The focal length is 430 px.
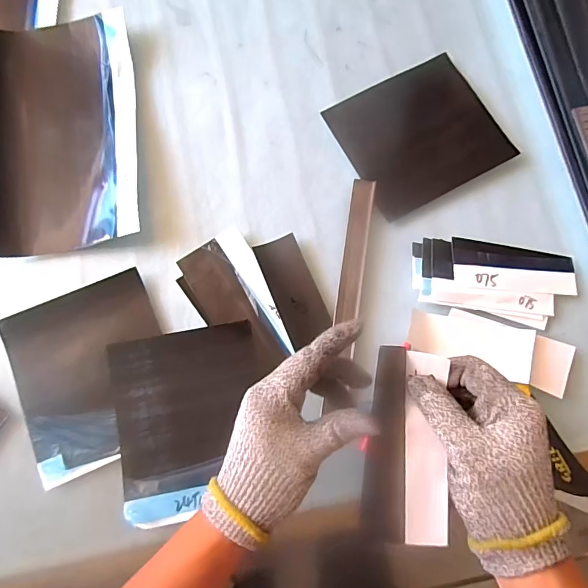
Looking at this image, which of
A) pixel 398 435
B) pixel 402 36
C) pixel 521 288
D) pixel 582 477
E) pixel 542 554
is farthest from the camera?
pixel 402 36

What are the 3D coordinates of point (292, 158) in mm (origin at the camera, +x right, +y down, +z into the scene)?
(-2, -169, 543)

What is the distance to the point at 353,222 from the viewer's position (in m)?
0.52

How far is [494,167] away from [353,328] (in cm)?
35.9

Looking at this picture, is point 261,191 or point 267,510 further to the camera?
point 261,191

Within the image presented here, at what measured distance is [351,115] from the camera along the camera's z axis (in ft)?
1.79

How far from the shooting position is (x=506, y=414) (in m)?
0.27

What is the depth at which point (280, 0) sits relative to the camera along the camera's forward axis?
58.4 cm

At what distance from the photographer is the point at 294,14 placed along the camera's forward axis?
0.58m

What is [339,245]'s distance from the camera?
0.52m

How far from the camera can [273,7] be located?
1.908ft

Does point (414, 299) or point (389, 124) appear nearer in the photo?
point (414, 299)

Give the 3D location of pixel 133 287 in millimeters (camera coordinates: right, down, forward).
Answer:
(-186, -7, 503)

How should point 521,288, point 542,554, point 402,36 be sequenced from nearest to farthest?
1. point 542,554
2. point 521,288
3. point 402,36

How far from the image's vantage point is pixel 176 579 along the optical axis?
0.27 meters

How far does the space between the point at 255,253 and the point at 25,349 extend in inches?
10.87

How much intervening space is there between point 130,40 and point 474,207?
48.7 cm

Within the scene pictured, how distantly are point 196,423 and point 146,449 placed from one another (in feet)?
0.18

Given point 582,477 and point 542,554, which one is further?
point 582,477

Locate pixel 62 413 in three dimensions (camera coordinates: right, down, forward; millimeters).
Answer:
(-252, 129, 471)

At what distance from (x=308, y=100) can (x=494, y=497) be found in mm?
487

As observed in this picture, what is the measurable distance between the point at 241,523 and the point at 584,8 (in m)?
0.70

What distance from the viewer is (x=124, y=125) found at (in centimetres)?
54.0
